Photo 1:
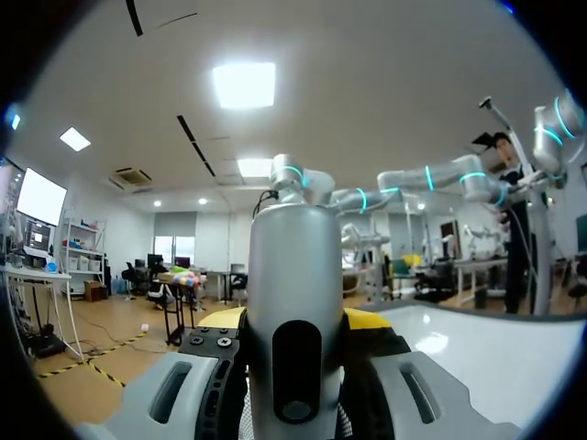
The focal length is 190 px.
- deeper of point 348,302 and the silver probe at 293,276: point 348,302
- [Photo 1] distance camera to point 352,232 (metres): 1.61
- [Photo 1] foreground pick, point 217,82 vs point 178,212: point 217,82
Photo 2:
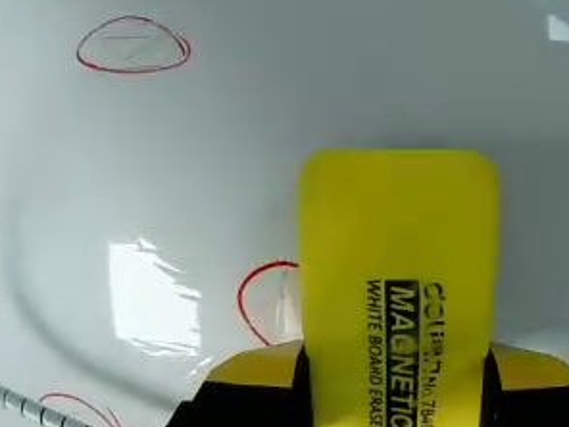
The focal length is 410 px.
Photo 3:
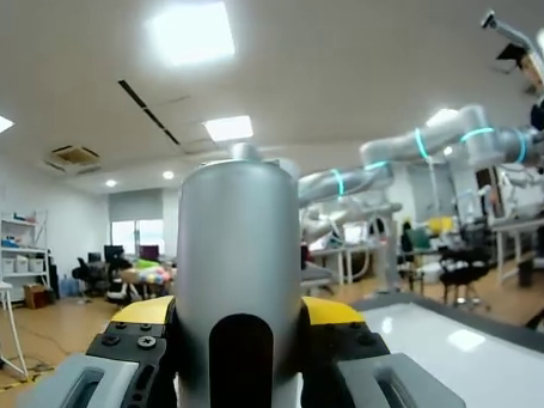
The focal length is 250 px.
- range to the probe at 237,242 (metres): 0.08
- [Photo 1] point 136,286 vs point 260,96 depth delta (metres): 1.69
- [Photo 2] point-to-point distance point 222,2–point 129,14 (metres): 0.04
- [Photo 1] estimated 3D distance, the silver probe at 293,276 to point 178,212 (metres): 5.70
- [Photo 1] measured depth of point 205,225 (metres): 4.74
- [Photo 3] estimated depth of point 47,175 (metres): 3.45
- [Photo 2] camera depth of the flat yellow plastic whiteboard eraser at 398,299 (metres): 0.09
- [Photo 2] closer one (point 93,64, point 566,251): point 566,251
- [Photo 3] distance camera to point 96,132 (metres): 2.73
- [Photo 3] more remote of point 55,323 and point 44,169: point 44,169
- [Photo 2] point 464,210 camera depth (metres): 0.08
